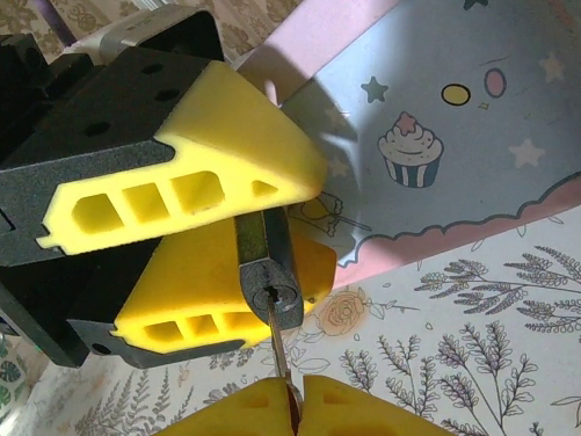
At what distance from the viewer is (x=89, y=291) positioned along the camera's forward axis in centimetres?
13.6

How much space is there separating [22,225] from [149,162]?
0.111 feet

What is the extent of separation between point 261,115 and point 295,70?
0.01 meters

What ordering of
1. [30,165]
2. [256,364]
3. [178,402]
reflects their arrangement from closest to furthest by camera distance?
[30,165] → [256,364] → [178,402]

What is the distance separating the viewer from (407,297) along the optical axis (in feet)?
0.70

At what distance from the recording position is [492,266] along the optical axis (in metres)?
0.19

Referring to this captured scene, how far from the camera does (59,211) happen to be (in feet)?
0.32

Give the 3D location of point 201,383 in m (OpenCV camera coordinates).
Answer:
(-0.055, 0.102, 0.277)

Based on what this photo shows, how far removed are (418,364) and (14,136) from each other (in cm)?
16.4

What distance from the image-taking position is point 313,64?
0.334 feet

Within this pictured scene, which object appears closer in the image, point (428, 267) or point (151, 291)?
point (151, 291)

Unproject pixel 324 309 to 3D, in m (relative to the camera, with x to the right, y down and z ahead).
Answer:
(0.018, 0.050, 0.246)

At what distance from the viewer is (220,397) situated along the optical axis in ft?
0.84

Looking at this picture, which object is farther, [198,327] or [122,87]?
[198,327]

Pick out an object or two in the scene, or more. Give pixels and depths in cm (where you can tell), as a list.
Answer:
- key (278, 355)
- padlock (267, 282): 10.3 cm

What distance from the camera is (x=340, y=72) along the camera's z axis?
0.327 feet

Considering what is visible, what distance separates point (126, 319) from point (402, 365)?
119mm

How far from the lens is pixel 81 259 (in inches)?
5.39
